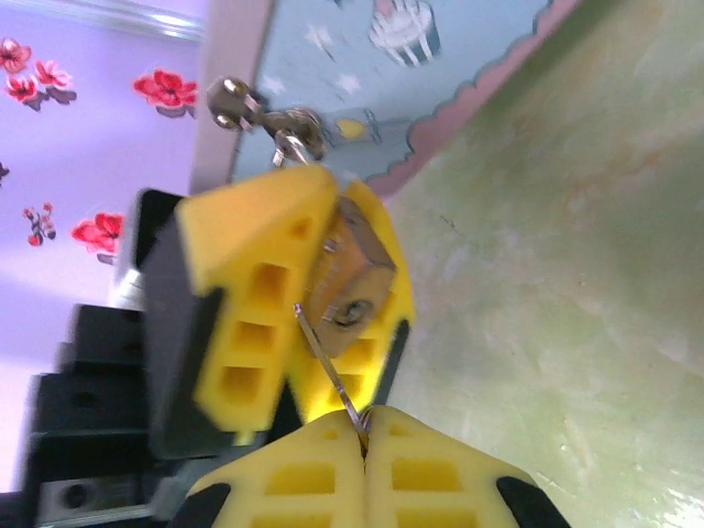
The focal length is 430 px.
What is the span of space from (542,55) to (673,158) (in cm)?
6.5

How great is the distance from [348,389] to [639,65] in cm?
12.1

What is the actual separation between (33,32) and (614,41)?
0.879 metres

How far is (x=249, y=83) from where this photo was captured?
0.125 metres

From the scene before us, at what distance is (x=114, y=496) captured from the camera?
0.103 metres

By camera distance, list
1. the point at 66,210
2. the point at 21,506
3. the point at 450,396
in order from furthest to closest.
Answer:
the point at 66,210
the point at 450,396
the point at 21,506

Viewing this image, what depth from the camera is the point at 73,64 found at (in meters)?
0.706

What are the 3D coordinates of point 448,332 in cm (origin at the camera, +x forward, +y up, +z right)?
(20.2, -3.2, 4.4)

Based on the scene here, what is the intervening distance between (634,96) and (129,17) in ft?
2.803

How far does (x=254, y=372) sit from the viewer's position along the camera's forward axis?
0.326 ft

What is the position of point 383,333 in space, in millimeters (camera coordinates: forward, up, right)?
(112, -18, 7)

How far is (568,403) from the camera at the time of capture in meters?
0.139

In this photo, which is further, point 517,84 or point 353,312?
point 517,84

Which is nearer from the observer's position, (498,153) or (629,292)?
(629,292)

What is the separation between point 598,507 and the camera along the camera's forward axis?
12.7 cm

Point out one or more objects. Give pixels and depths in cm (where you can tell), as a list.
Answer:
- padlock (354, 281): 8.8 cm
- key (331, 375)

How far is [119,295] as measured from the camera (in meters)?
0.169

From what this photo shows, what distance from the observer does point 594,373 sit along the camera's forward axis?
0.426ft
